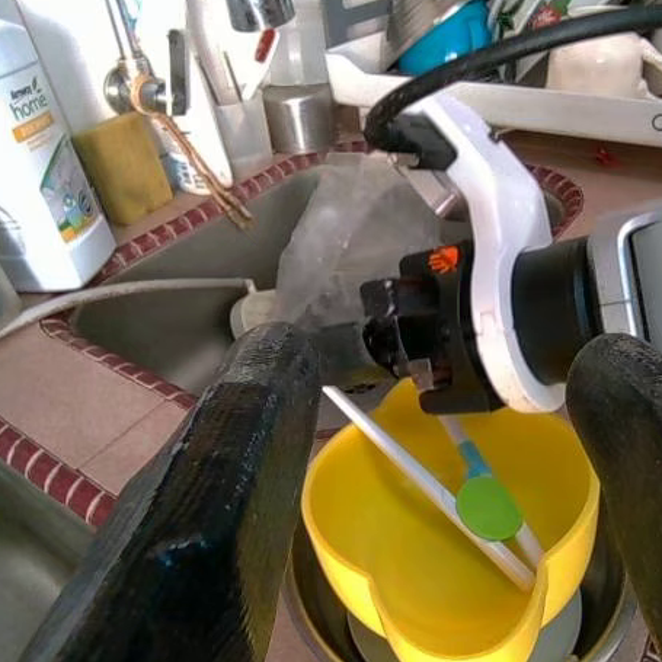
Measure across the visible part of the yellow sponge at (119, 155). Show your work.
Actual size ≈ 8.9 cm
Edge pixels: (104, 123), (147, 212)
Size in the image = sqrt((147 - 104)^2 + (212 - 123)^2) = 99 px
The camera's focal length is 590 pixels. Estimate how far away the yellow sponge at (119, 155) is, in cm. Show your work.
Distance from the camera = focal length * actual size / size in the image = 590 * 8.9 / 99 = 53.0 cm
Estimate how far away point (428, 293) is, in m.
0.197
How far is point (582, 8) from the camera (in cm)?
57.7
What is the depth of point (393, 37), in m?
0.701
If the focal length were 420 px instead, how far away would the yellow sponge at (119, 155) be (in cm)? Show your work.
Distance from the camera = focal length * actual size / size in the image = 420 * 8.9 / 99 = 37.8 cm
